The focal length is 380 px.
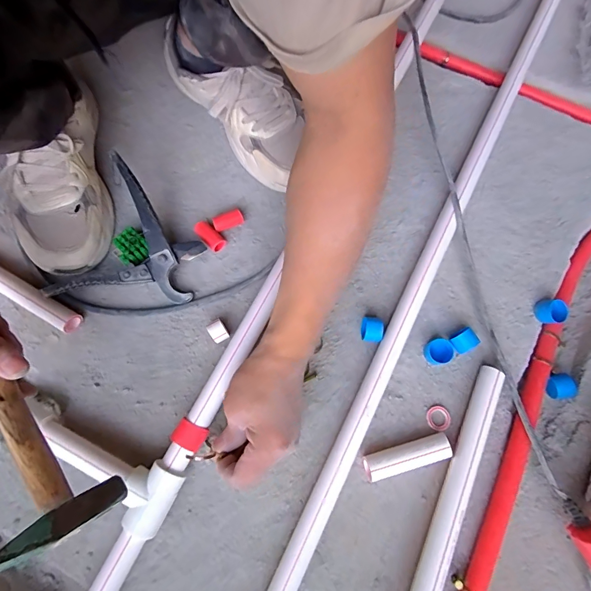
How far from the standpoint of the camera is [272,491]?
395 millimetres

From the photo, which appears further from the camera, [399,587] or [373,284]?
[373,284]

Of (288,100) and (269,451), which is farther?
(288,100)

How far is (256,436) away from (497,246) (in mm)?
381

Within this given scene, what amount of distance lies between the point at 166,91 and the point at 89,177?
0.195 metres

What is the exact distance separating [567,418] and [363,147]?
15.13 inches

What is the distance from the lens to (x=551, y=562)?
375 mm

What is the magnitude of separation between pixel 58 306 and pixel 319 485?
0.351 metres

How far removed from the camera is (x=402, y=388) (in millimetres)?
430

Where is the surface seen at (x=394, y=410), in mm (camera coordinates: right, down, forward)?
(111, 129, 423)

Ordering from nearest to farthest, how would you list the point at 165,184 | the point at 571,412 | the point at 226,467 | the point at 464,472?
the point at 226,467
the point at 464,472
the point at 571,412
the point at 165,184

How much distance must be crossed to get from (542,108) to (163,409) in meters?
0.656

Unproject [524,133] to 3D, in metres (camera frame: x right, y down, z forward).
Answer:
(0.327, -0.231, 0.540)

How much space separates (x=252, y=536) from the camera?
1.249 ft

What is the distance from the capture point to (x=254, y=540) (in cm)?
38.0

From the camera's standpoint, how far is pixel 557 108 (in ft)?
1.826

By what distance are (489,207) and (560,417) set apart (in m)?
0.271

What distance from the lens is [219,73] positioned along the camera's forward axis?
0.438 meters

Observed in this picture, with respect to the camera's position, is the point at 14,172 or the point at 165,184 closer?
the point at 14,172

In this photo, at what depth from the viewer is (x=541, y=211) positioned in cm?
50.5

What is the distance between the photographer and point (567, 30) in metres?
0.597

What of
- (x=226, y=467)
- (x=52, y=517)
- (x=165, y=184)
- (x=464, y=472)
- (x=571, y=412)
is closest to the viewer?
(x=52, y=517)

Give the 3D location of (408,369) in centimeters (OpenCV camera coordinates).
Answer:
(13.1, 8.7, 43.9)
